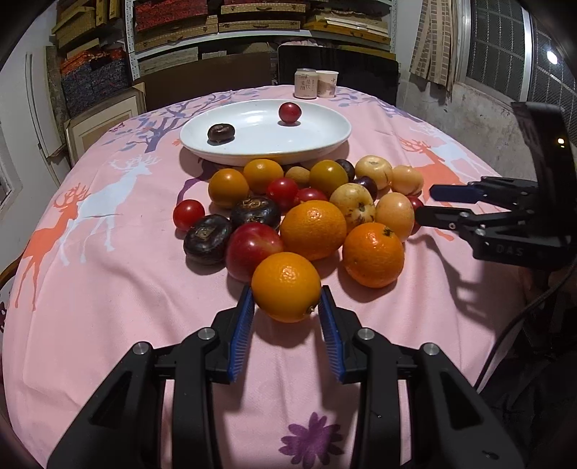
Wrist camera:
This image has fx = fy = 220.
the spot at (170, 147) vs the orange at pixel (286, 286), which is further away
The spot at (170, 147)
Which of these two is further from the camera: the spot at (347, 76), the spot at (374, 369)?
The spot at (347, 76)
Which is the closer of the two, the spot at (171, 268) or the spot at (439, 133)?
The spot at (171, 268)
